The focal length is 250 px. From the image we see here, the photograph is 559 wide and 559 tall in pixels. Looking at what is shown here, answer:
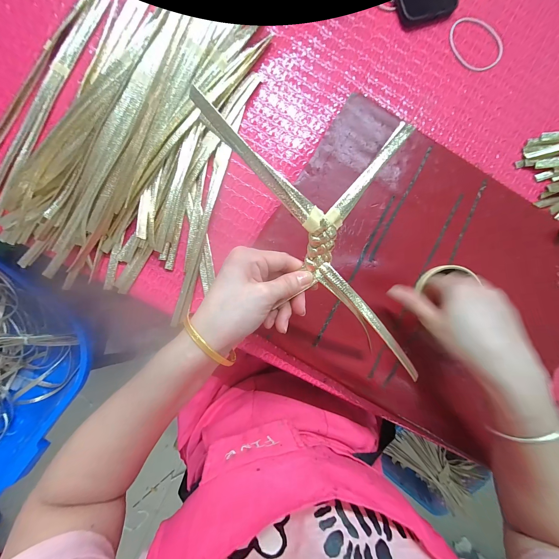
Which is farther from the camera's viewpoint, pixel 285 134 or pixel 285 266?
pixel 285 134

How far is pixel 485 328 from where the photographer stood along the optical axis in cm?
20.5

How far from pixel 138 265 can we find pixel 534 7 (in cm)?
61.5

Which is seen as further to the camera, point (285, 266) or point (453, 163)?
point (453, 163)

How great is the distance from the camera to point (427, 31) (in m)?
0.316

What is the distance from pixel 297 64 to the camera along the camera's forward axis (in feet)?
1.009

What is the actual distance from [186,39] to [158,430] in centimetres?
38.8

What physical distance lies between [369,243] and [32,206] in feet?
1.237

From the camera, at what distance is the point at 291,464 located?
0.216 metres

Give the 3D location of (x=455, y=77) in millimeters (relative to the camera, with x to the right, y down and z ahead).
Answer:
(227, -261, 318)

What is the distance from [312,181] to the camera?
28.8 cm

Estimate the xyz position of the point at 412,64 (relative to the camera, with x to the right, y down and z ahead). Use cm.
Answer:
(17.1, -27.6, 31.6)

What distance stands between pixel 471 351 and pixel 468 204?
0.188 meters

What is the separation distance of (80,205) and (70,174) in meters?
0.033

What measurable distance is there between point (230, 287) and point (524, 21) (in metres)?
0.520

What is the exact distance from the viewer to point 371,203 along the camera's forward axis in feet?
0.965

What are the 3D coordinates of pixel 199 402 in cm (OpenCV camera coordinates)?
(-12.9, 19.9, 39.9)

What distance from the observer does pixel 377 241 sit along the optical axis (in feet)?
0.957

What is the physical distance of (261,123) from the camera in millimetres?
305

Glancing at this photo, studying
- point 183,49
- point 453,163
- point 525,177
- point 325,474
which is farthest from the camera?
point 525,177

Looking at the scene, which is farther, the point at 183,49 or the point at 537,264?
the point at 537,264

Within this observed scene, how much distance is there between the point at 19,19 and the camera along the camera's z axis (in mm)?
288

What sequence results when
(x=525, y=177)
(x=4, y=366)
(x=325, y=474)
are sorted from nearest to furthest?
(x=325, y=474)
(x=525, y=177)
(x=4, y=366)
